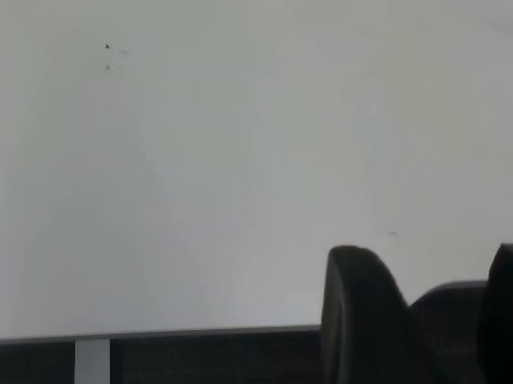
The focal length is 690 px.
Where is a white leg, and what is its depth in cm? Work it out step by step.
Position in the image: (91, 372)
Opposite edges: (74, 369), (109, 369)
Size in pixels = 109 - 74 = 35 px
True size ≈ 5.8 cm
Depth = focal length × true size / size in pixels = 690 × 5.8 / 35 = 114.3 cm
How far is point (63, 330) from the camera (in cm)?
46.9
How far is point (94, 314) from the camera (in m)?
0.473
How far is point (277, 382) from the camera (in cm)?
118.5
